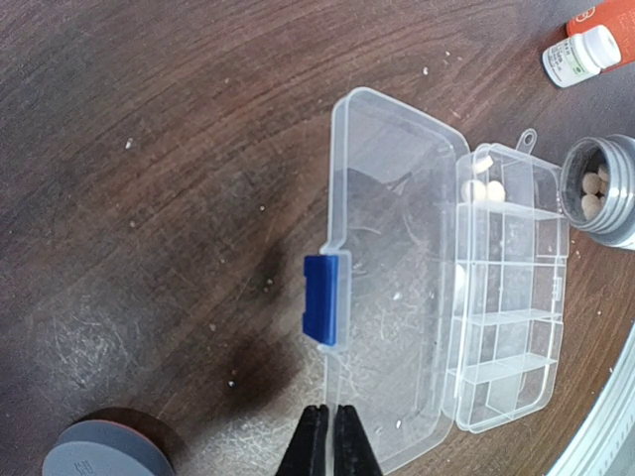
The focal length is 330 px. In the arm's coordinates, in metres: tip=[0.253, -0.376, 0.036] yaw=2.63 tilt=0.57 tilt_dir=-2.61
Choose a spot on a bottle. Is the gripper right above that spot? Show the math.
Bottle: at (578, 59)
Where the gripper would land: (307, 391)
Gap right in the image: about 0.159 m
Gap up in the image: about 0.173 m
Image right, in the arm's axes = (cos(yaw), sin(yaw)) = (cos(2.63), sin(2.63)) = (-0.872, 0.490)
Image up, in the arm's axes = (-sin(yaw), cos(yaw)) = (-0.490, -0.872)
Move = gap right * image right + gap up * image up = 0.159 * (-0.872, 0.490) + 0.173 * (-0.490, -0.872) = (-0.223, -0.073) m
Goal = tip + move = (0.253, -0.376) + (-0.223, -0.073) = (0.030, -0.449) m
Length of the move = sqrt((-0.223)^2 + (-0.073)^2) = 0.235 m
Lined up (within 0.02 m)? 0.235 >= 0.02, so no
